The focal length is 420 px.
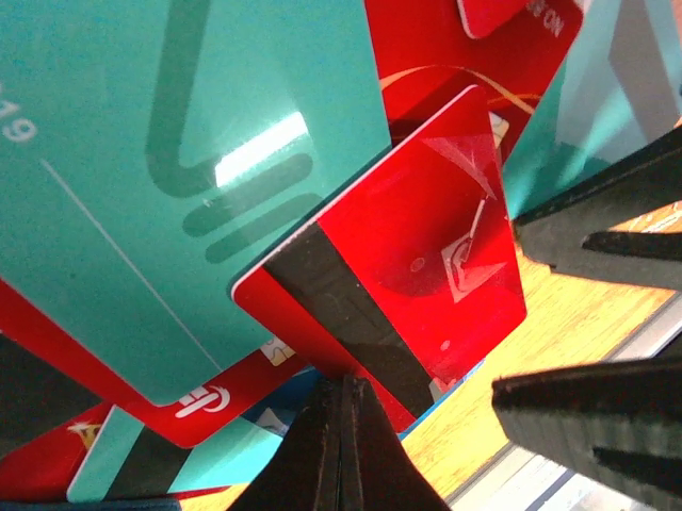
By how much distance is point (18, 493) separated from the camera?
68 mm

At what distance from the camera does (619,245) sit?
101 mm

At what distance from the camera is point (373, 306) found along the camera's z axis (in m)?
0.085

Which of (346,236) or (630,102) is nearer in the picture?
(346,236)

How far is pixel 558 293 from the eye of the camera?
13.7 centimetres

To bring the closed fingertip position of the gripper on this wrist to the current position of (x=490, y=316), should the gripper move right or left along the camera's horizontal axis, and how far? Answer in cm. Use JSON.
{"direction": "right", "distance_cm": 4.0}

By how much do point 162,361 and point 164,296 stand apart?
0.50 inches

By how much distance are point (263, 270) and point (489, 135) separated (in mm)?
48

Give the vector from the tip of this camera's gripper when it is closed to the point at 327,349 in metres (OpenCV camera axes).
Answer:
(-0.003, -0.014, -0.010)

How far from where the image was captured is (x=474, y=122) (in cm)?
7.4

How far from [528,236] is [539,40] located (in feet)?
0.155

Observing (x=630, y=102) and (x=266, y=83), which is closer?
(x=266, y=83)

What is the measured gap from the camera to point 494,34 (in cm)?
6.8

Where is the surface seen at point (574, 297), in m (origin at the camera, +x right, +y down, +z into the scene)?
(0.083, 0.016, 0.144)

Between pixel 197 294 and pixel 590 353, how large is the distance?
18.2 cm

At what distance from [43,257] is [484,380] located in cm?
13.1

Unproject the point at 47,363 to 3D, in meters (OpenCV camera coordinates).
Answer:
(-0.040, 0.015, 0.057)

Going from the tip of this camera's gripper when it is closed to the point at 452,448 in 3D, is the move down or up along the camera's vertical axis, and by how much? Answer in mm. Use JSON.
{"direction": "down", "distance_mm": 40}

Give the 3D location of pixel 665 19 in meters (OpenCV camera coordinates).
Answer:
(0.074, -0.053, 0.094)

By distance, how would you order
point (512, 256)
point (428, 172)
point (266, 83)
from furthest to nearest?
point (512, 256), point (428, 172), point (266, 83)

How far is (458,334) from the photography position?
0.350ft

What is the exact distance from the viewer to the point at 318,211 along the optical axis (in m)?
0.067

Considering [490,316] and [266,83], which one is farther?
[490,316]

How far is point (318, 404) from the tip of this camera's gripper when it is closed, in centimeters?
1.8

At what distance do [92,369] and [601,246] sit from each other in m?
0.111

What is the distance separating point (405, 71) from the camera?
0.063 meters

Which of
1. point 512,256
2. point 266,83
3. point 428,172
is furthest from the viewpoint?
point 512,256
